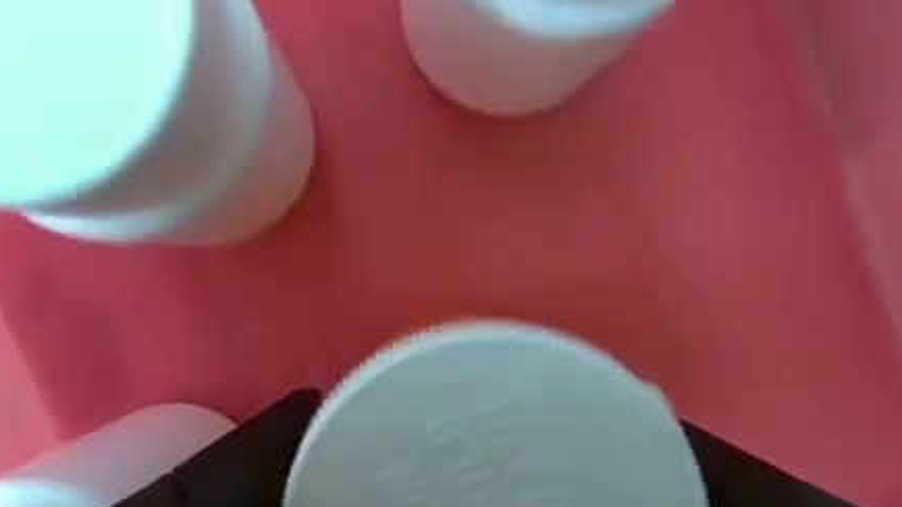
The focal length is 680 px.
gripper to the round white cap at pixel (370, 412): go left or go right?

Left.

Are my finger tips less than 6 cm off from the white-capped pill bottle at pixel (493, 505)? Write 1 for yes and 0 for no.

1

